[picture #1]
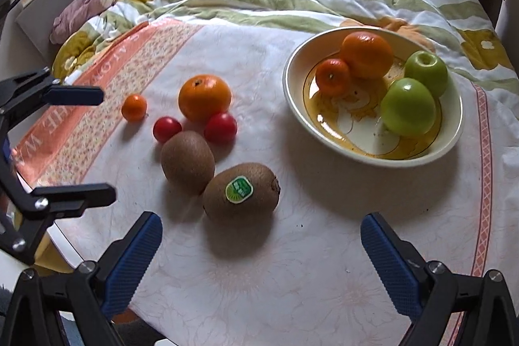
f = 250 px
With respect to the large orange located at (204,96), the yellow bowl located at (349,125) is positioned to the right in the frame.
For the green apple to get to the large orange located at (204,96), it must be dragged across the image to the left.
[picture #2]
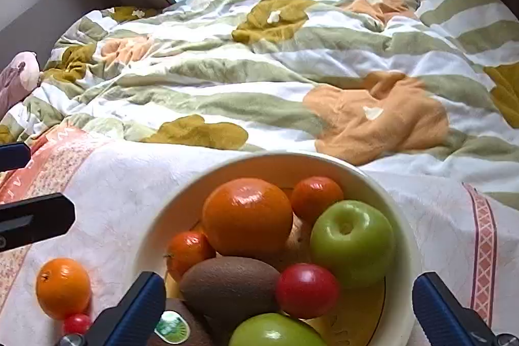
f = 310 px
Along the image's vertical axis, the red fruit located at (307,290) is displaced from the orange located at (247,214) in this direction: down.
